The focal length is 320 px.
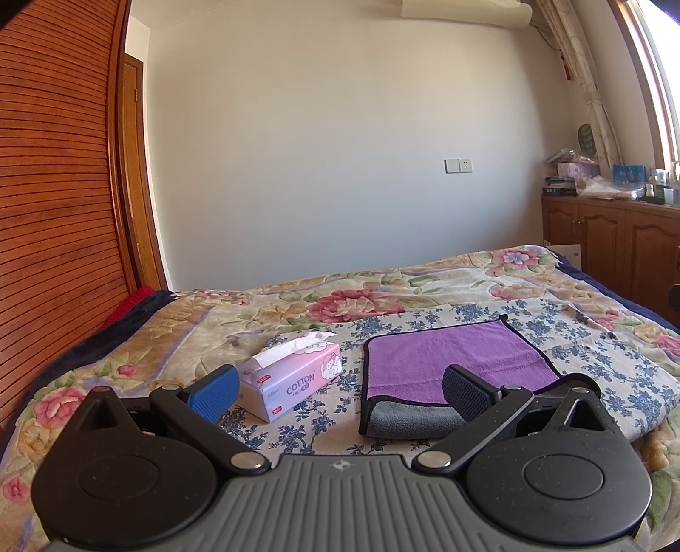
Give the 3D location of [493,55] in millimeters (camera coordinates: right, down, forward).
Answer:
(962, -1528, 1422)

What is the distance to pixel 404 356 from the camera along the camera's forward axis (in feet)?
1.677

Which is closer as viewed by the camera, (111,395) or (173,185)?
(111,395)

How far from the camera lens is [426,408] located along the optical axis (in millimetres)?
343

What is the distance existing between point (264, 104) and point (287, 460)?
6.412 ft

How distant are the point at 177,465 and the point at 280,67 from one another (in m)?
2.035

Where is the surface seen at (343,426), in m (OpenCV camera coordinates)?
(0.001, 0.161, 0.363)

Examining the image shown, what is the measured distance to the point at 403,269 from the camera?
108.6 cm

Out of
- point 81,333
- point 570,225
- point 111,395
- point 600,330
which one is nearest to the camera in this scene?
point 111,395

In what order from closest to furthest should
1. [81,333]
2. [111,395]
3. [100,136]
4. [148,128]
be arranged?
1. [111,395]
2. [81,333]
3. [100,136]
4. [148,128]

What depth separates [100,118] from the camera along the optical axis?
2.190 ft

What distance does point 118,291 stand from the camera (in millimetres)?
813

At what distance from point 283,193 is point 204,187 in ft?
1.676

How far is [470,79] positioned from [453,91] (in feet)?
0.532

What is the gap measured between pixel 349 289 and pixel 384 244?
0.902 metres

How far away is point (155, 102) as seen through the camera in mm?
1539

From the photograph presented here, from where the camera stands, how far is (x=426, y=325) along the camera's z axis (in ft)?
2.073

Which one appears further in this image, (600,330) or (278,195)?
(278,195)

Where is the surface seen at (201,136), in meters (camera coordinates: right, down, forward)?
(-0.867, -0.969, 1.625)

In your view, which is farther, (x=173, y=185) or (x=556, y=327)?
(x=173, y=185)

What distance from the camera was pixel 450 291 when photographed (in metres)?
0.858

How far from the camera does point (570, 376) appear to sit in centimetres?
31.2

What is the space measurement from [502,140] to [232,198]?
1685 millimetres
